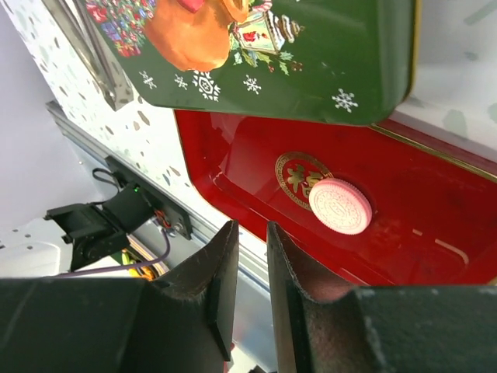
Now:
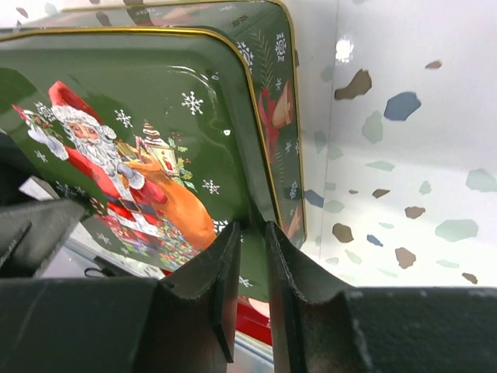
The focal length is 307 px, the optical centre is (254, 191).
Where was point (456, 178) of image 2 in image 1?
out of view
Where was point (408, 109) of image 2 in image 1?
out of view
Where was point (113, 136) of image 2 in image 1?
out of view
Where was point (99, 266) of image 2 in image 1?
[109, 169]
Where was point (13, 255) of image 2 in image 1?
out of view
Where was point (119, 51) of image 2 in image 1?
out of view
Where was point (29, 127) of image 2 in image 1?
out of view
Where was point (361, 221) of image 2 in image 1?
out of view
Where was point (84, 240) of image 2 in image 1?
[97, 132]
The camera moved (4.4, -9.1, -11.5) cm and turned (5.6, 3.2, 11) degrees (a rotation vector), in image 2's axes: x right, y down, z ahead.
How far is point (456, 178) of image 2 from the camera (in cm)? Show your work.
In image 1: out of view, so can't triangulate
Depth: about 14.1 cm
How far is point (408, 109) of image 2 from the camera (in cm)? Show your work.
In image 1: out of view, so can't triangulate
Depth: about 13.1 cm
